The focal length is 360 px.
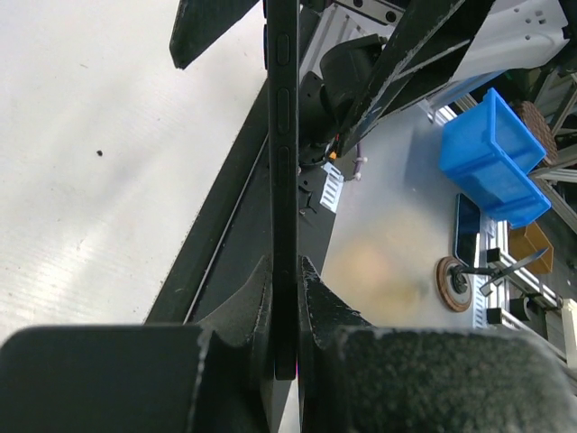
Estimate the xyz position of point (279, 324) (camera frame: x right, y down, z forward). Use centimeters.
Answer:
(-0.3, 3.2, 11.2)

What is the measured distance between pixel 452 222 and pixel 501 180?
0.119m

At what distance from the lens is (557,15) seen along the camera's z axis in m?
0.381

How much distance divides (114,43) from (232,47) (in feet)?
0.501

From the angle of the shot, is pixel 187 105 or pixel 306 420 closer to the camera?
pixel 306 420

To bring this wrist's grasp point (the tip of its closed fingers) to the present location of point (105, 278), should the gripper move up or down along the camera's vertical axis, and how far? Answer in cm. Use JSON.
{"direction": "down", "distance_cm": 3.2}

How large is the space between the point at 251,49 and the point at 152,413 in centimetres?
53.1

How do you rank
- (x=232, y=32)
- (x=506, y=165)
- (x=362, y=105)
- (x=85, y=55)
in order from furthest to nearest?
1. (x=506, y=165)
2. (x=232, y=32)
3. (x=85, y=55)
4. (x=362, y=105)

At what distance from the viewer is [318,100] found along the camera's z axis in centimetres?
45.7

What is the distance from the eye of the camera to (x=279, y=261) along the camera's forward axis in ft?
0.367

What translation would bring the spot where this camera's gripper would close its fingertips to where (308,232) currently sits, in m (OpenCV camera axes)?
(0.025, -0.004, 0.302)

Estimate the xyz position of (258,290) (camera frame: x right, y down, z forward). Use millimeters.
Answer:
(-9, 20, 102)

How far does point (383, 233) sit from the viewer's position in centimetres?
54.2

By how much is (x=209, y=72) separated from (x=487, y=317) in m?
0.626

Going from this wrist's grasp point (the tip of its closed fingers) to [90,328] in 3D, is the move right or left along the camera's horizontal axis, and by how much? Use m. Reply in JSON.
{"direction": "left", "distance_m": 0.018}

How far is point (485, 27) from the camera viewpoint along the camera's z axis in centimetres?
38.8

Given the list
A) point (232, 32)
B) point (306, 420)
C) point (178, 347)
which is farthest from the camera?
point (232, 32)

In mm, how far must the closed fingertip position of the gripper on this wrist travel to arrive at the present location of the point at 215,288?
230

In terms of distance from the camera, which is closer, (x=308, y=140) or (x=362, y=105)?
(x=362, y=105)

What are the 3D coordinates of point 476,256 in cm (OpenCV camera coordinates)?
(35.6, 6.6, 67.2)

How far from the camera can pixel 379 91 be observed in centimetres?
14.9

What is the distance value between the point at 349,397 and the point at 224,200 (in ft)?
1.247

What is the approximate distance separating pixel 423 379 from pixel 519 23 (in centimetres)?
48.5

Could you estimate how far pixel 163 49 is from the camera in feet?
1.337

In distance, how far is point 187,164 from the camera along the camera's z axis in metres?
0.385

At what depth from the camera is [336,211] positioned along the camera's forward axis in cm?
49.5

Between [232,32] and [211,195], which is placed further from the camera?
[232,32]
